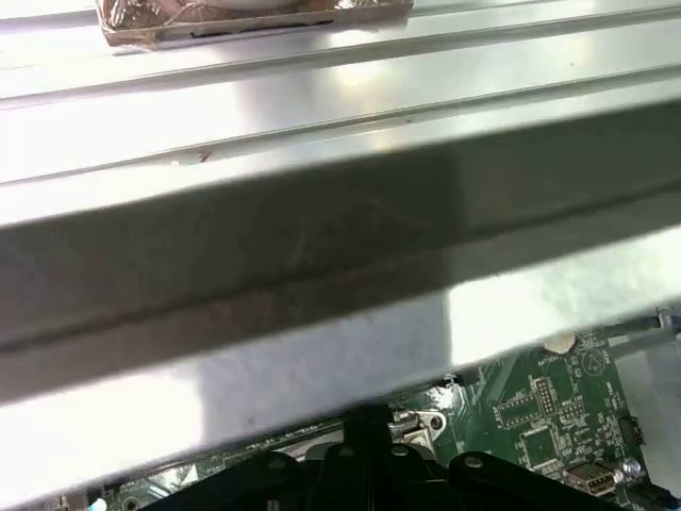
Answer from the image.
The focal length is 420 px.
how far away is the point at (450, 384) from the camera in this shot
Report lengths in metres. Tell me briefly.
I'd say 0.189 meters.
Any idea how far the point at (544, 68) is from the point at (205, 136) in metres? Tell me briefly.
They're about 0.197 meters apart.
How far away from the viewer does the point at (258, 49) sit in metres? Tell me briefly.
Looks like 0.217 meters.
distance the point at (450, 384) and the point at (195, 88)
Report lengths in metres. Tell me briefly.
About 0.188 meters.
